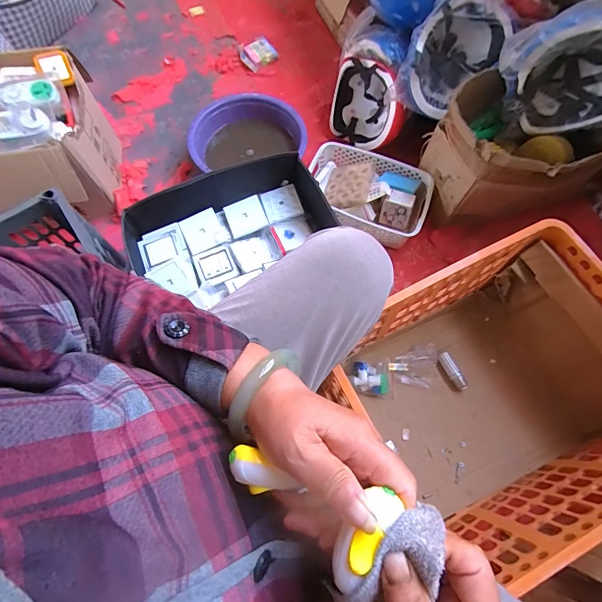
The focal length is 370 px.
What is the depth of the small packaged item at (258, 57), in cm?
117.1
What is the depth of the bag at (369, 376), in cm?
78.3
